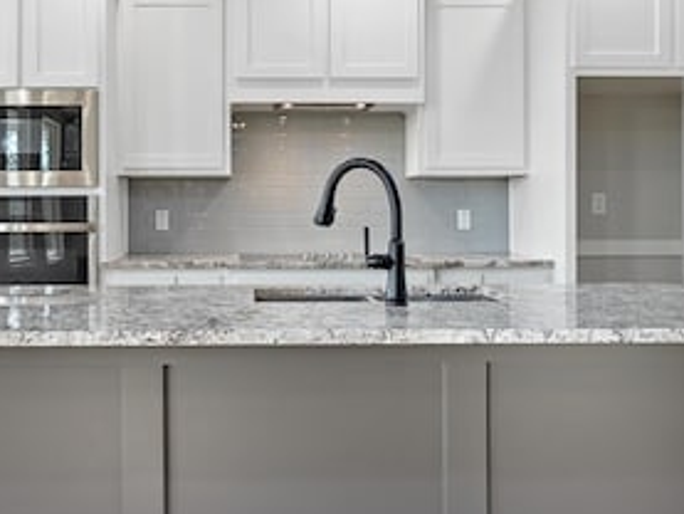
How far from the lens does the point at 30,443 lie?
6.41ft

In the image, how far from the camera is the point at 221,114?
14.3ft

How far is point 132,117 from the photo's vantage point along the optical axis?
14.2 ft

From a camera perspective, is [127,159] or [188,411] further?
[127,159]

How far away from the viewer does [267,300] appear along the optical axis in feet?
8.47

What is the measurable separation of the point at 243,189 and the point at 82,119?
1.07 metres

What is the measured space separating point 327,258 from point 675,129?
2.15m

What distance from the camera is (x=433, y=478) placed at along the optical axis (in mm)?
2067

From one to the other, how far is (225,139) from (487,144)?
1.34 metres

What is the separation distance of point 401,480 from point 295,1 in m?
2.82

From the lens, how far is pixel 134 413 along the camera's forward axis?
196cm

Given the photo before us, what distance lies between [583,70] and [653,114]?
41.4 inches

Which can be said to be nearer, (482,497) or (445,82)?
(482,497)

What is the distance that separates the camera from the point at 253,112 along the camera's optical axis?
4798mm

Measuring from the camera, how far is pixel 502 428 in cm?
207

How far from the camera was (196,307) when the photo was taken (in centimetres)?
213

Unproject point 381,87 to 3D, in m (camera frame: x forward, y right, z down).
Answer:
(4.34, 0.19, -0.85)

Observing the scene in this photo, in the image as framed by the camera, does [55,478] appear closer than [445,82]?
Yes

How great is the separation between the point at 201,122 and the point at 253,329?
2.79 metres

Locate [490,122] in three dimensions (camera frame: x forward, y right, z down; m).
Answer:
(4.52, 0.75, -0.69)

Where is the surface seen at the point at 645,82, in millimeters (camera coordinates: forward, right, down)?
(4776, 1609, -935)
